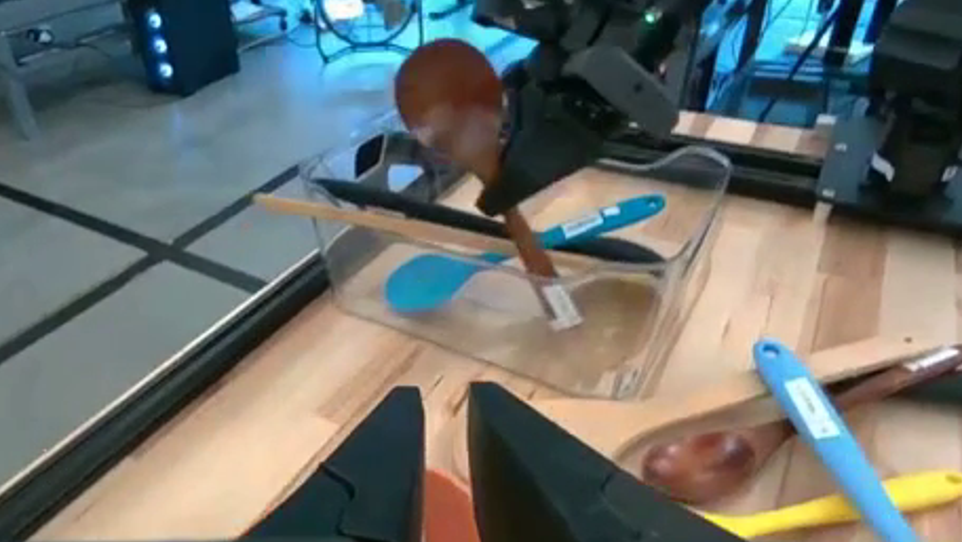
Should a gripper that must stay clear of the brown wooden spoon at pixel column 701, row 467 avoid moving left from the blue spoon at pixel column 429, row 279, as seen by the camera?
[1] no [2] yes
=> 1
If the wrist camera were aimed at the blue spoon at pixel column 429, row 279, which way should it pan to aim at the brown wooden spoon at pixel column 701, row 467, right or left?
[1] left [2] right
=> 2
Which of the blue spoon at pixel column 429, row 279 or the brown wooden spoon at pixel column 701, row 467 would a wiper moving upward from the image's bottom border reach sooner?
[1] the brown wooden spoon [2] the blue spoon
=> 1
